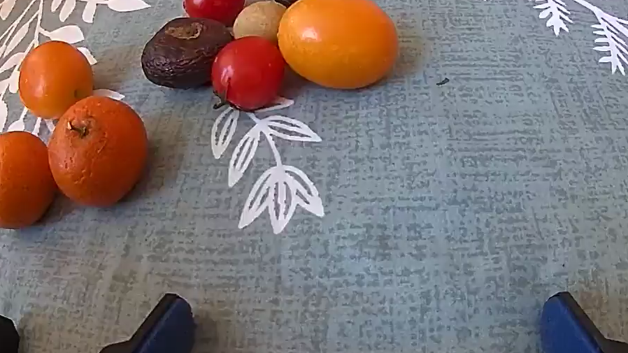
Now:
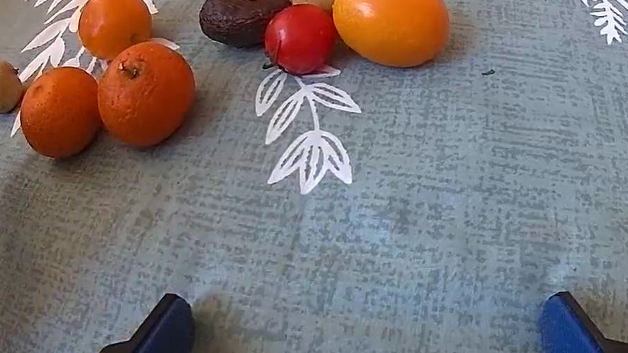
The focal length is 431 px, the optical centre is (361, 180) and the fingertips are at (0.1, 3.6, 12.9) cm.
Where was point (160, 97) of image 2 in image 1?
[114, 153]
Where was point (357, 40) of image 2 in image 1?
[306, 67]
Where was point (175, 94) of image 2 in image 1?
[128, 148]
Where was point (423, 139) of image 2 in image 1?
[389, 159]
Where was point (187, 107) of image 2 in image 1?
[143, 160]
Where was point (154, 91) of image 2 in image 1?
[107, 148]
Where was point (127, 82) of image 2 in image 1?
[78, 141]
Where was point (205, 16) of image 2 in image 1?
[147, 61]
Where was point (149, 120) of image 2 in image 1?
[105, 178]
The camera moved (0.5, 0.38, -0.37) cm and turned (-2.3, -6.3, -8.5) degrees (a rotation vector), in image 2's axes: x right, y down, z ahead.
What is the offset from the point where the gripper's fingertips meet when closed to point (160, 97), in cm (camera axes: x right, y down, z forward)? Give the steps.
Match in image 1: (114, 153)
Lens distortion: too large to triangulate
Depth ≈ 13.5 cm
Right of the camera ≈ -6.9 cm
Down from the camera ≈ -2.8 cm
Offset = (right, down, depth) - fingertips = (-6.9, -2.8, 13.5) - (0.1, 3.6, 12.9) = (-7.0, -6.4, 0.6) cm
Would the fingertips close on that exact spot? no
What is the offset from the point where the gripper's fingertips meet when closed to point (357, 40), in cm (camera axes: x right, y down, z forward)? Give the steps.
Match in image 1: (306, 67)
Lens distortion: too large to triangulate
Depth ≈ 15.2 cm
Right of the camera ≈ -0.2 cm
Down from the camera ≈ -5.1 cm
Offset = (right, down, depth) - fingertips = (-0.2, -5.1, 15.2) - (0.1, 3.6, 12.9) = (-0.3, -8.7, 2.3) cm
Would the fingertips close on that exact spot? no
